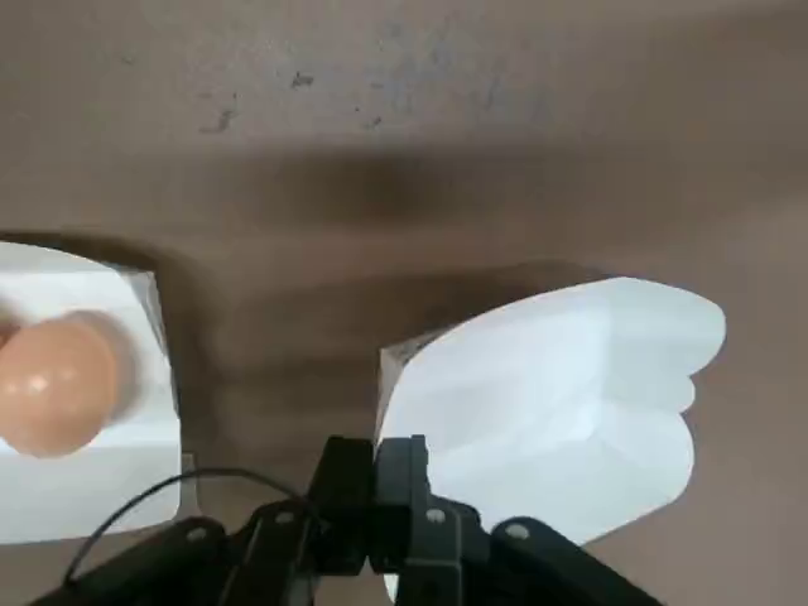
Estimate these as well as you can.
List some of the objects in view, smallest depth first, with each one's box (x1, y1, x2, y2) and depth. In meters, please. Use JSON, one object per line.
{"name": "brown egg", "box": [0, 316, 119, 457], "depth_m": 0.182}
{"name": "brown egg", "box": [0, 314, 19, 347], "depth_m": 0.198}
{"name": "white paper tray", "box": [0, 242, 181, 544], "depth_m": 0.213}

